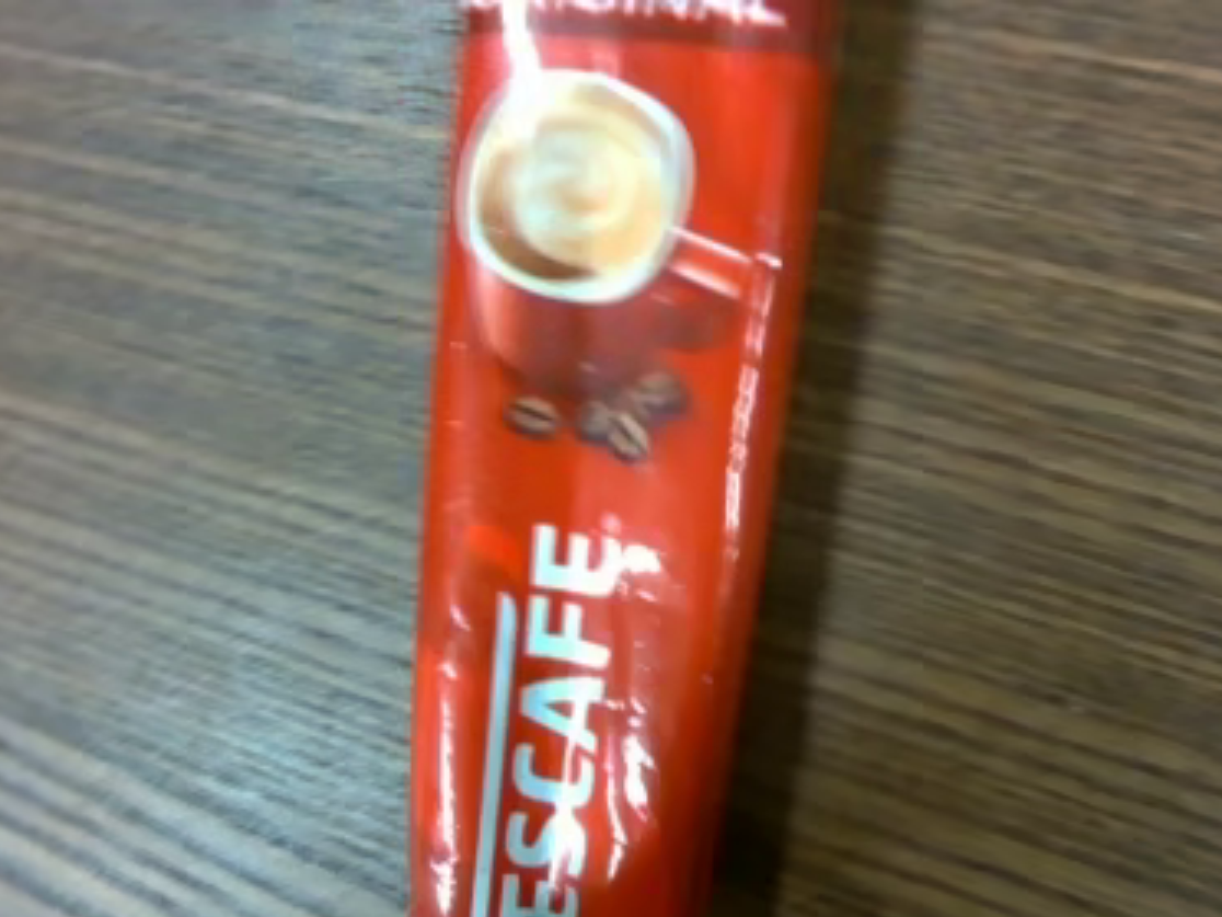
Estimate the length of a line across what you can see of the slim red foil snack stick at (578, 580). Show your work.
Real span ≈ 2.8 cm
Opposite edges: (424, 568), (752, 595)
Span in pixels = √((752 − 424)² + (595 − 568)²) = 329 px
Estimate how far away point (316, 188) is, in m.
0.099
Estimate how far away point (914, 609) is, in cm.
8.9
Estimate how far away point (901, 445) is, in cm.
8.7
